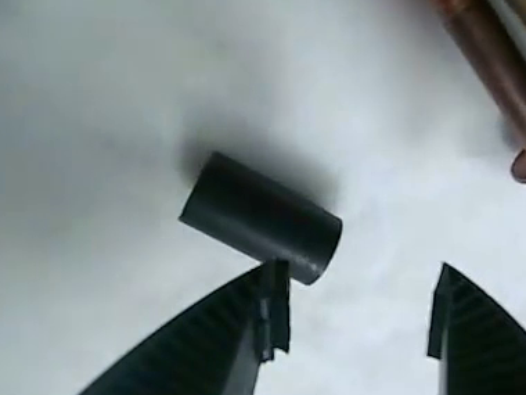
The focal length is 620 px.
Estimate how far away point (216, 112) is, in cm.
14.0
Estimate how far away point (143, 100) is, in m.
0.139
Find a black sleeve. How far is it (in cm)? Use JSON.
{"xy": [260, 218], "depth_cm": 13.2}
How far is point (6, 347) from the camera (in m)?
0.164
